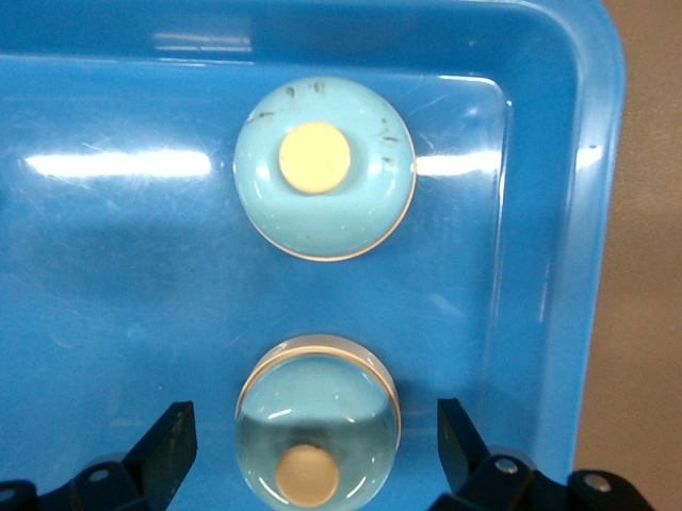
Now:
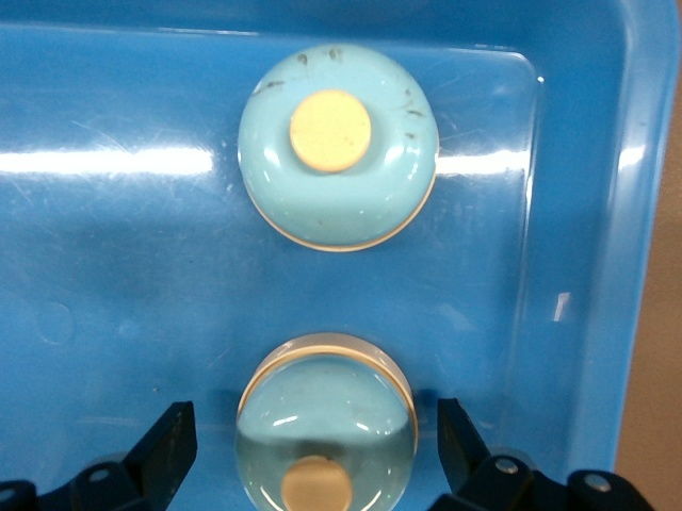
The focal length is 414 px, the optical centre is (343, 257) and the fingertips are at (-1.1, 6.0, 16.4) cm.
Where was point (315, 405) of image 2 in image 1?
[306, 399]
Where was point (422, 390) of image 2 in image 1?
[405, 384]
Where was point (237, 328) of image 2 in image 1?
[235, 331]
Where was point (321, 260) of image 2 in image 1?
[312, 268]
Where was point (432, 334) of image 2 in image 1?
[413, 334]
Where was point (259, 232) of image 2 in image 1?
[255, 243]
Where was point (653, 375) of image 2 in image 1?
[616, 371]
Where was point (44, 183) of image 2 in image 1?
[57, 200]
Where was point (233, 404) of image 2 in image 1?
[233, 400]
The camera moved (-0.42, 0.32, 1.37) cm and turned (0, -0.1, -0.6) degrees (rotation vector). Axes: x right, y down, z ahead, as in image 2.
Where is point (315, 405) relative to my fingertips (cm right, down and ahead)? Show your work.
Same point in image 1: (306, 399)
Lens distortion: small
With the camera's turn undone = (306, 399) rotated by (0, 0.1, 0.6) degrees = (305, 399)
Disparity in x = 305 - 315 = -10 px
Pixels from centre = 305 - 343 = -38 px
Depth = (focal length * move right - pixels from centre * move ahead) / disparity = (414 * (-0.42) - (-38) * 1.37) / (-10) = (-173.88 - (-52.06)) / (-10) = -121.82 / (-10) = 12.2 cm
Right of the camera = (x - centre x) * depth / focal length = (315 - 343) * 12.2 / 414 = -0.8 cm
Down from the camera = (y - centre y) * depth / focal length = (405 - 257) * 12.2 / 414 = 4.4 cm
Offset = (right, down, depth) - fingertips = (-0.8, 4.4, 12.2) - (-1.1, 6.0, 16.4) = (0.3, -1.6, -4.2) cm
Would the fingertips close on that exact spot? no
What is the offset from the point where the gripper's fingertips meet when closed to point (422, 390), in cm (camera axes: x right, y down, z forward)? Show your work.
Same point in image 1: (405, 384)
Lens distortion: small
With the camera's turn undone = (405, 384) rotated by (0, 0.1, 0.6) degrees = (404, 385)
Disparity in x = 404 - 422 = -18 px
Pixels from centre = 404 - 343 = 61 px
Depth = (focal length * move right - pixels from centre * move ahead) / disparity = (414 * (-0.42) - 61 * 1.37) / (-18) = (-173.88 - 83.57) / (-18) = -257.45 / (-18) = 14.3 cm
Right of the camera = (x - centre x) * depth / focal length = (422 - 343) * 14.3 / 414 = 2.7 cm
Down from the camera = (y - centre y) * depth / focal length = (390 - 257) * 14.3 / 414 = 4.6 cm
Offset = (right, down, depth) - fingertips = (2.7, 4.6, 14.3) - (-1.1, 6.0, 16.4) = (3.8, -1.4, -2.1) cm
Would the fingertips close on that exact spot? maybe
